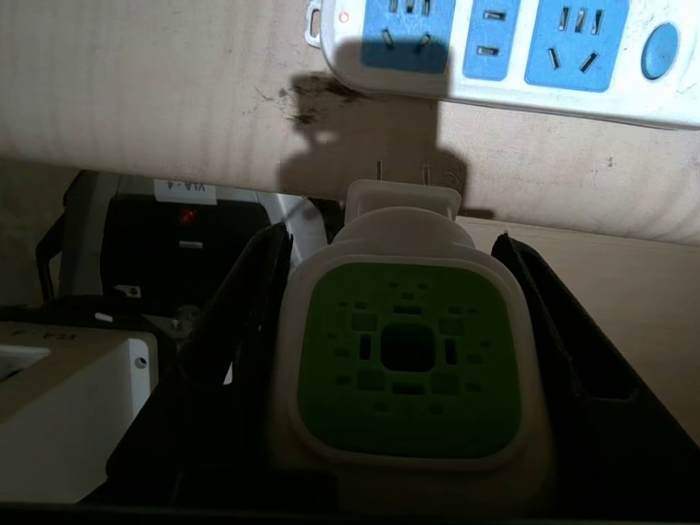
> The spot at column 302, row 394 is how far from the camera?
7.7 cm
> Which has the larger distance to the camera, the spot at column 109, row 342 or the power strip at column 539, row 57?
The spot at column 109, row 342
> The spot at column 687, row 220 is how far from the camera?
23.7 cm
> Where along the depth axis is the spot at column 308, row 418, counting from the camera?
7.5 cm
